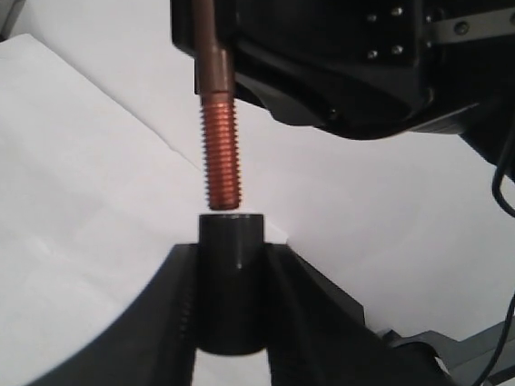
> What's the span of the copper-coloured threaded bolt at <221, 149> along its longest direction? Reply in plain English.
Roughly 2.8 cm at its longest.
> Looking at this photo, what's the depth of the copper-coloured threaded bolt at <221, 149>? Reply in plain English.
Depth: 10.9 cm.
